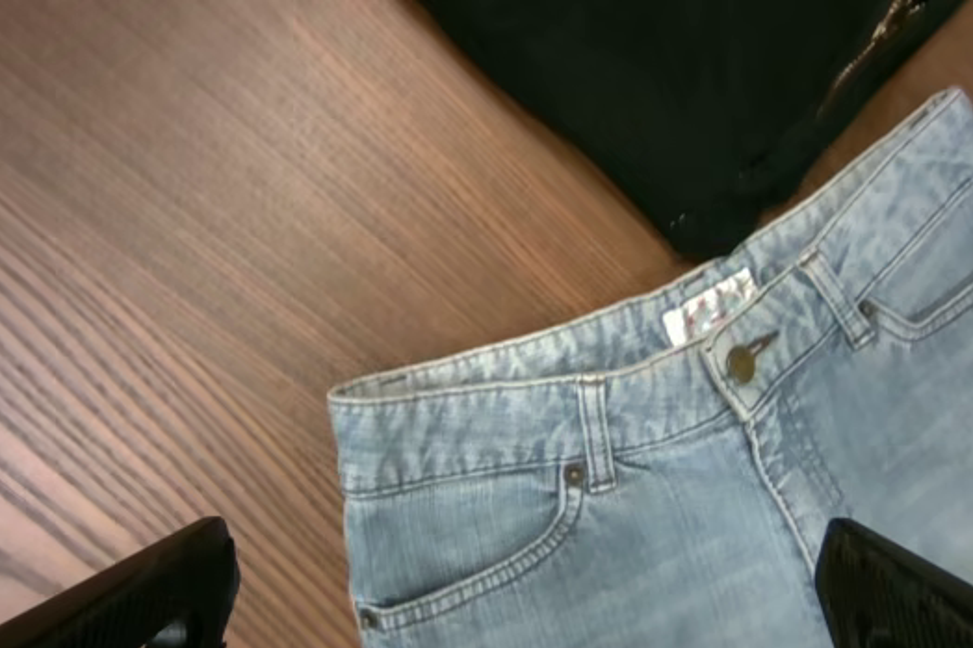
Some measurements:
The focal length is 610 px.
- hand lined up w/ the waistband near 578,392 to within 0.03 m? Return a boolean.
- False
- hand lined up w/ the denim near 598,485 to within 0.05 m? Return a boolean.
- False
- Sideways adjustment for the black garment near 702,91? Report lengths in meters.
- Just about 0.070 m right.
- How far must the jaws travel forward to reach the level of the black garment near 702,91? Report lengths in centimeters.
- 19.1 cm more.
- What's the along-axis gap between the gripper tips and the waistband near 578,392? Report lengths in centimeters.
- Approximately 16.3 cm.
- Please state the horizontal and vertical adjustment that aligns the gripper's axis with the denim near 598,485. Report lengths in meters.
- The gripper should go 0.032 m right and 0.112 m down.
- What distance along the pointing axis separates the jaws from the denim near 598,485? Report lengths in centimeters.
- 14.9 cm ahead.
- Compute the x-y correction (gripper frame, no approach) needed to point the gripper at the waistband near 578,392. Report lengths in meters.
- It's 0.022 m right and 0.071 m down.
